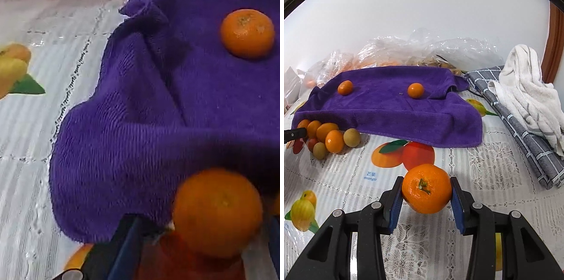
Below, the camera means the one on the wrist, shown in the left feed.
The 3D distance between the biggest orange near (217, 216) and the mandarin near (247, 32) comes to 5.4 in.
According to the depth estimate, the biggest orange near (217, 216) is 4.2 in from the camera.
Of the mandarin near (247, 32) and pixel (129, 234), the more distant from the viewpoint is the mandarin near (247, 32).
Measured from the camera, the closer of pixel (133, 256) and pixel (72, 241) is pixel (133, 256).
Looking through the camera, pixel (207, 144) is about 4.5 in away.
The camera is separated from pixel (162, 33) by 6.7 in.
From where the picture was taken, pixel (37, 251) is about 5.0 in away.
